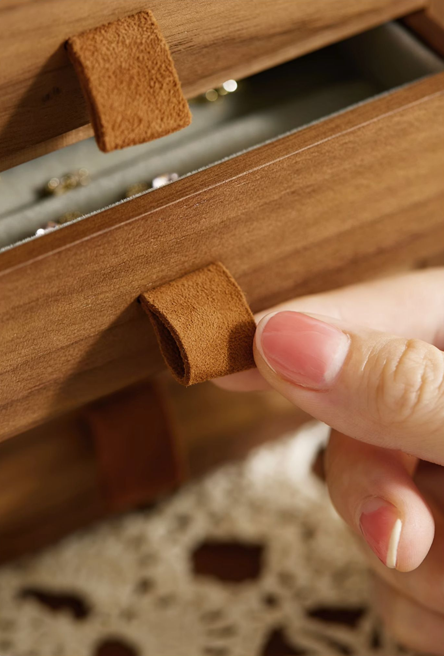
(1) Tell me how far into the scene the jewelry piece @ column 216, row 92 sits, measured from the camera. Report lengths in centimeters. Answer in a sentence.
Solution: From where the picture was taken, the jewelry piece @ column 216, row 92 is about 21 centimeters away.
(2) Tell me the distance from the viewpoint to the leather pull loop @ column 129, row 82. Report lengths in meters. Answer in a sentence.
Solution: Seen from the camera, the leather pull loop @ column 129, row 82 lies at a depth of 0.16 meters.
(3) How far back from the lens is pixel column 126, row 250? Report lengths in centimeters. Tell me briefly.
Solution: Pixel column 126, row 250 is at a depth of 16 centimeters.
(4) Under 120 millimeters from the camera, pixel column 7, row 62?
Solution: no
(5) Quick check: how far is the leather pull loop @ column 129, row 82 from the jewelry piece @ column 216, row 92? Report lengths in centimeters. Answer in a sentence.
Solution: The distance separating the leather pull loop @ column 129, row 82 and the jewelry piece @ column 216, row 92 is roughly 6 centimeters.
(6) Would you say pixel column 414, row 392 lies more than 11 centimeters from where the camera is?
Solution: yes
